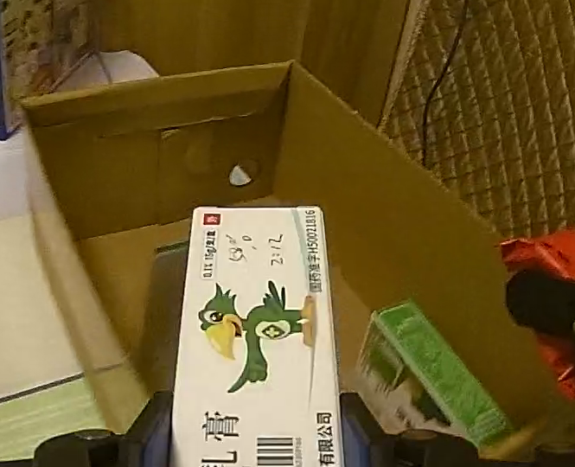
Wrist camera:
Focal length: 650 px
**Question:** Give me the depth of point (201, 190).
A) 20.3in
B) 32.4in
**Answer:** A) 20.3in

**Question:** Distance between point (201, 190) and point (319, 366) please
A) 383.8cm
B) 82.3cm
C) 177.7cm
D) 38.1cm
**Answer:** D) 38.1cm

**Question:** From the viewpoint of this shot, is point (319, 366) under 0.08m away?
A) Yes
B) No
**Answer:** B) No

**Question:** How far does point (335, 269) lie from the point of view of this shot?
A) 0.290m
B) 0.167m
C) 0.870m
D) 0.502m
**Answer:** D) 0.502m

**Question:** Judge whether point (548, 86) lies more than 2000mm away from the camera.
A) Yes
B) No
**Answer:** B) No

